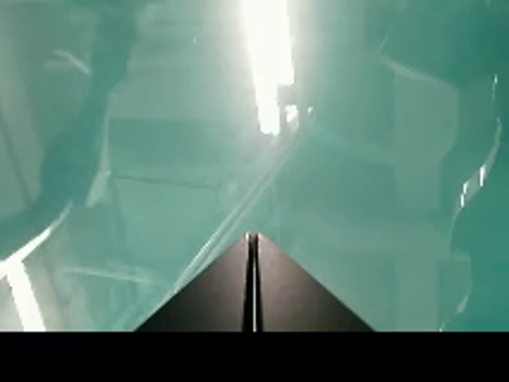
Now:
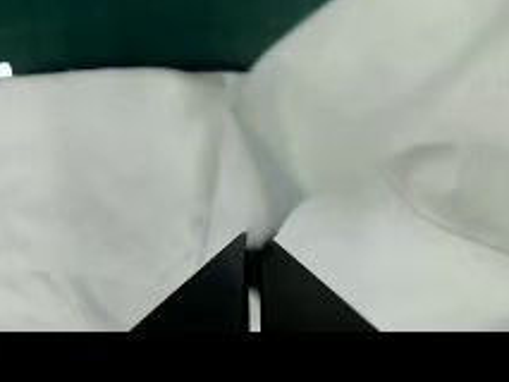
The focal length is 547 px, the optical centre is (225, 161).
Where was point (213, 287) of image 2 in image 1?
on the gripper
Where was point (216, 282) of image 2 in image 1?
on the gripper
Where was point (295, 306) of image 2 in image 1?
on the gripper
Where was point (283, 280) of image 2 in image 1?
on the gripper
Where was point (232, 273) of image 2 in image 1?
on the gripper
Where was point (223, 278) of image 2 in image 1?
on the gripper
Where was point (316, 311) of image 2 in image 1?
on the gripper
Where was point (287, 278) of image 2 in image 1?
on the gripper
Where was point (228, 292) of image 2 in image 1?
on the gripper
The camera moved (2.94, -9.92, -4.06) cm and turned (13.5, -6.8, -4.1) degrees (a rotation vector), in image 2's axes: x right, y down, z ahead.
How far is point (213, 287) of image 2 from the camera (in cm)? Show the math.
Match in image 1: it moves with the camera, so can't triangulate
Depth by eye ≈ 12.7 cm
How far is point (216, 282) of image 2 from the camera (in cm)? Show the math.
Match in image 1: it moves with the camera, so can't triangulate
Depth by eye ≈ 13.0 cm
